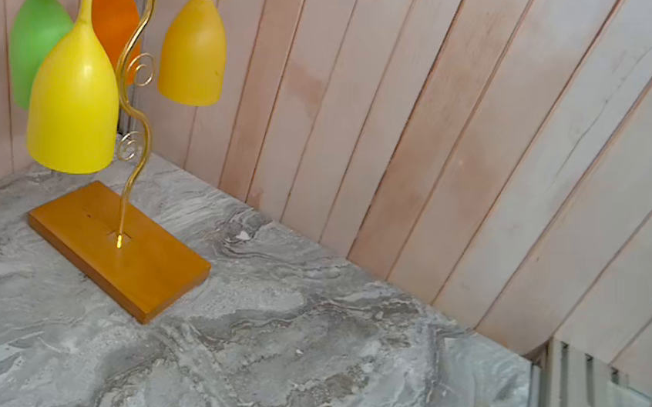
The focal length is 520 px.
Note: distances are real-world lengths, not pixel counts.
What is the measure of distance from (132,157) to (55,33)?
334mm

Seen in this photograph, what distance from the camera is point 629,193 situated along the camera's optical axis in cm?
71.3

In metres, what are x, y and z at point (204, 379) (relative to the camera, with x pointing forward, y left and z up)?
(0.526, 0.130, -0.173)

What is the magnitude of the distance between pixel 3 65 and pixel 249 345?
0.467 m

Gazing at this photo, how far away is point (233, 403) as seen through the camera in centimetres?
51.8

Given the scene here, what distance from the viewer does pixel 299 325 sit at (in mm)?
639

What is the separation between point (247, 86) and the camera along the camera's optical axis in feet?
2.648

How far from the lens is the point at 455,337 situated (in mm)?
729

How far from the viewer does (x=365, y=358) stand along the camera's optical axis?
638 millimetres

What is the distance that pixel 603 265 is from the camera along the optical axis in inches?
29.57

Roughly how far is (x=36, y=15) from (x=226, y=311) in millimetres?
372

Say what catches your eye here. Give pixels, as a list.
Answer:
- wine glass rack (153, 265)

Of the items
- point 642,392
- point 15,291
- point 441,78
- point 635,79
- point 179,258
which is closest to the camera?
point 15,291

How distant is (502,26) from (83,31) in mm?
489

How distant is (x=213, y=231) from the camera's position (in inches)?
28.31

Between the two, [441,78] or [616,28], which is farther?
[441,78]

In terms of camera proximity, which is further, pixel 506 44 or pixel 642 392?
pixel 642 392

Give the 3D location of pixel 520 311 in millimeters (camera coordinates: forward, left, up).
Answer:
(807, -251, -142)
